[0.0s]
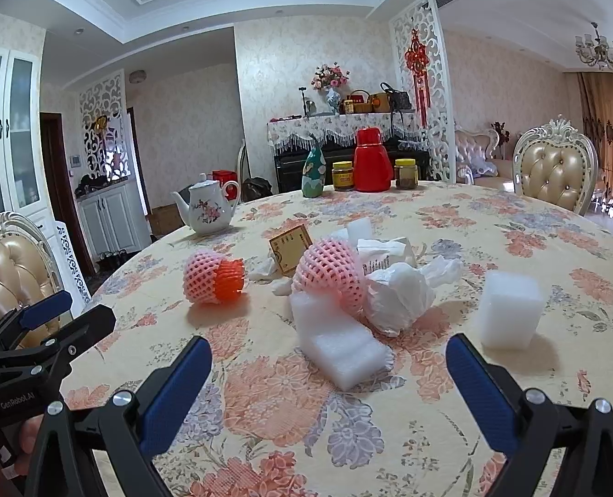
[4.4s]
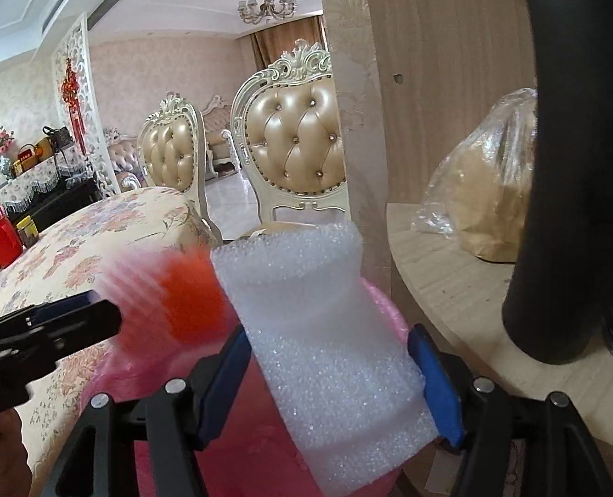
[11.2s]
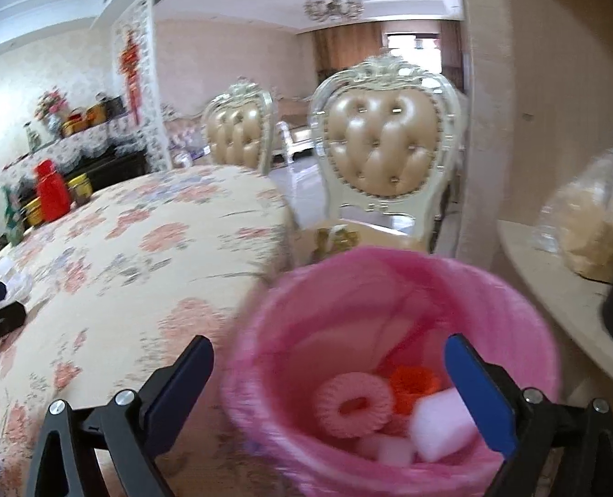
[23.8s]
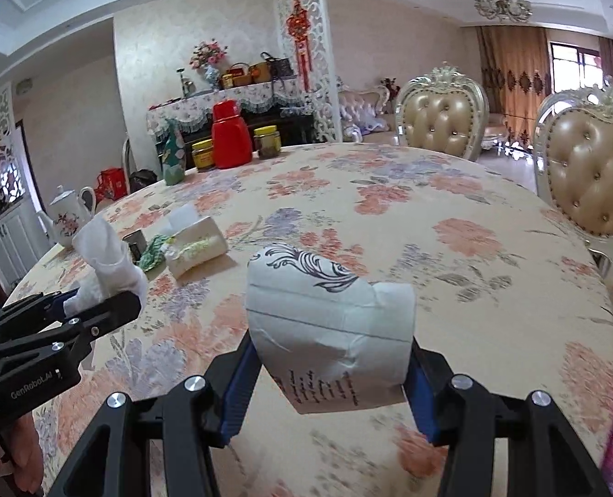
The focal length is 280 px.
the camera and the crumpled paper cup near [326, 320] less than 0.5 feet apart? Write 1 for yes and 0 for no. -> 1
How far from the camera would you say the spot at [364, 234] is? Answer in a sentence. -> The range from the camera to the spot at [364, 234] is 1.2 feet.
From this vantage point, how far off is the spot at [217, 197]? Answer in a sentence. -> From the lens, the spot at [217, 197] is about 2.1 feet away.
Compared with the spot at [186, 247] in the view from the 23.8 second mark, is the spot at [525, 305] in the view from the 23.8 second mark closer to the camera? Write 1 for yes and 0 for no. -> 1
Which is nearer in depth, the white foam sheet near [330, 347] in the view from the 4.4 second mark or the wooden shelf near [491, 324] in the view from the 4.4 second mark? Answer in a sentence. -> Between the white foam sheet near [330, 347] in the view from the 4.4 second mark and the wooden shelf near [491, 324] in the view from the 4.4 second mark, the lens is nearest to the white foam sheet.
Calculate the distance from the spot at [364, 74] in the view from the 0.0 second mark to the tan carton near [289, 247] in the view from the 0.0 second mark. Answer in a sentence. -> In the real scene, the spot at [364, 74] in the view from the 0.0 second mark and the tan carton near [289, 247] in the view from the 0.0 second mark are separated by 10.1 feet, point to point.
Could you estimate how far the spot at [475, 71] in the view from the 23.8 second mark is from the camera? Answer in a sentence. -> Measured from the camera, the spot at [475, 71] in the view from the 23.8 second mark is 12.9 feet away.
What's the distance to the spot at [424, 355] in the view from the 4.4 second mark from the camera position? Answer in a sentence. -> Looking through the camera, the spot at [424, 355] in the view from the 4.4 second mark is about 0.3 feet away.
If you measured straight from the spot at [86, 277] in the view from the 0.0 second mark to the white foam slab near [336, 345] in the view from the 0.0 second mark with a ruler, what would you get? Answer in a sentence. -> The distance of the spot at [86, 277] in the view from the 0.0 second mark from the white foam slab near [336, 345] in the view from the 0.0 second mark is about 13.2 feet.
